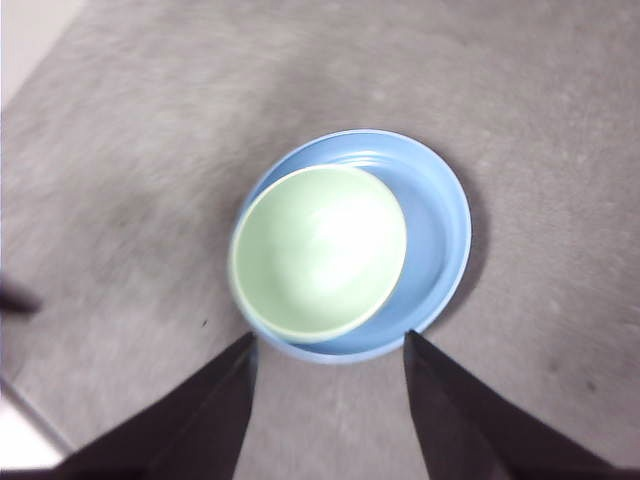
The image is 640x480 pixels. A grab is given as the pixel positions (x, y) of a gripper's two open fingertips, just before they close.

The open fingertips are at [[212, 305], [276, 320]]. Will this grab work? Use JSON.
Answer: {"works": false, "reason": "finger_hits_object"}

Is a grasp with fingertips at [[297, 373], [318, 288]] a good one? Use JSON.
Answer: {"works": true}

